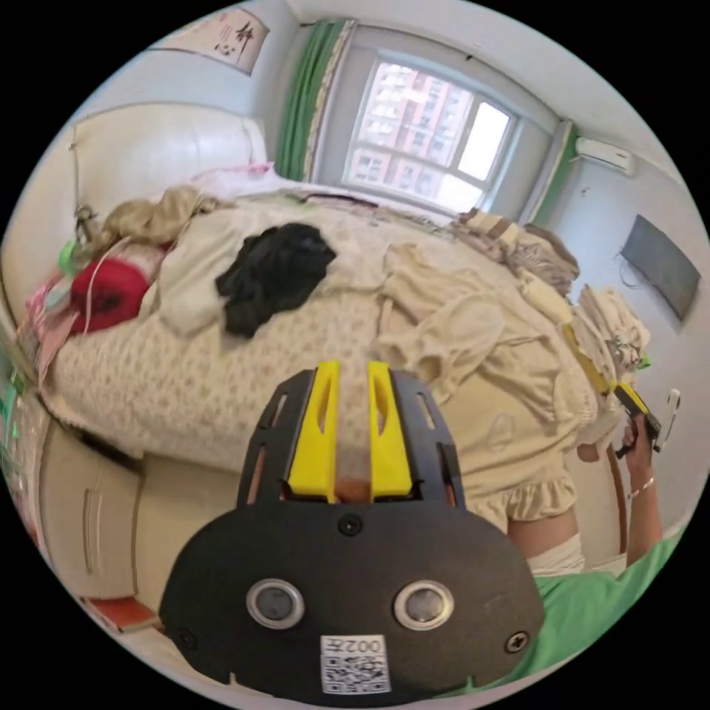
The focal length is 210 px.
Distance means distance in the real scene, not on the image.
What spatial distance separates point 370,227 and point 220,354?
0.75 metres

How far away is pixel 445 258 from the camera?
66.3 cm

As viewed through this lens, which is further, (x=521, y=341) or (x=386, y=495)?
(x=521, y=341)

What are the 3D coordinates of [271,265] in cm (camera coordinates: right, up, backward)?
(-12.7, 14.3, -27.5)

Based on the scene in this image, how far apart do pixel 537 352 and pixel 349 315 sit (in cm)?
46.6

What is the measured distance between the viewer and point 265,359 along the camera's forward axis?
0.23 m

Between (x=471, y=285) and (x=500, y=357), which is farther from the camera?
(x=471, y=285)

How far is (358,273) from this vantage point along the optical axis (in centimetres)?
36.0

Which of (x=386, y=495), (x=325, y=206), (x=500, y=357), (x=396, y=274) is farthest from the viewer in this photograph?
(x=325, y=206)

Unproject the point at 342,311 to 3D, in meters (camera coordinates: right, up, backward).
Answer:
(-0.024, 0.076, -0.306)

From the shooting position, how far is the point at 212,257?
25.6 cm

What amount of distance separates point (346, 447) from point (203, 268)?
326 millimetres

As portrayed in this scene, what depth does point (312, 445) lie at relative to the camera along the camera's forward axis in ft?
0.24

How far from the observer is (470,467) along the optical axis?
229 millimetres

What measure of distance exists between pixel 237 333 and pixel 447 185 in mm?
2904

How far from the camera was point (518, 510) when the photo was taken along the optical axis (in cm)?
21.0

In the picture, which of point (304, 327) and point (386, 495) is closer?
point (386, 495)

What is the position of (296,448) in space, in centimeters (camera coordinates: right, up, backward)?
(-2.3, -3.2, -7.2)

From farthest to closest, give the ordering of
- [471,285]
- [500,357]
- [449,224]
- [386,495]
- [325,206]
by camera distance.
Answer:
[449,224] > [325,206] > [471,285] > [500,357] > [386,495]

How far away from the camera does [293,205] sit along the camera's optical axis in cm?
73.8

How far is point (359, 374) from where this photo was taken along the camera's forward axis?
0.26 metres

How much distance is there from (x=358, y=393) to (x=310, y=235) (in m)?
0.28

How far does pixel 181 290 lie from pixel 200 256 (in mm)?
65
